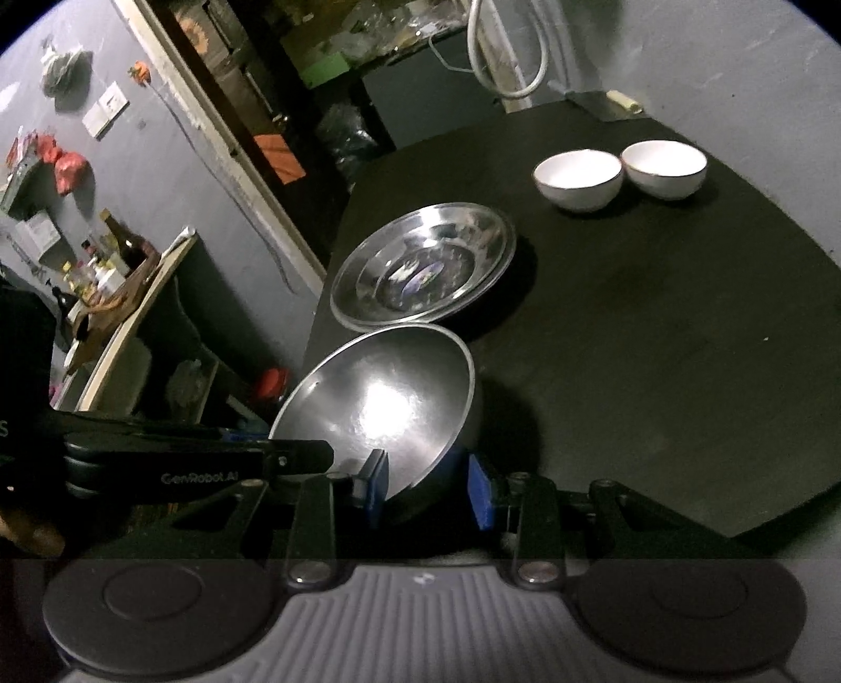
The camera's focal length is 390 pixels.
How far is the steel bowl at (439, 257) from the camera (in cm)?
31.7
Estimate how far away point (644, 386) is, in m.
0.204
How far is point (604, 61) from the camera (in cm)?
46.3
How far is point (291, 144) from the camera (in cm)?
149.8
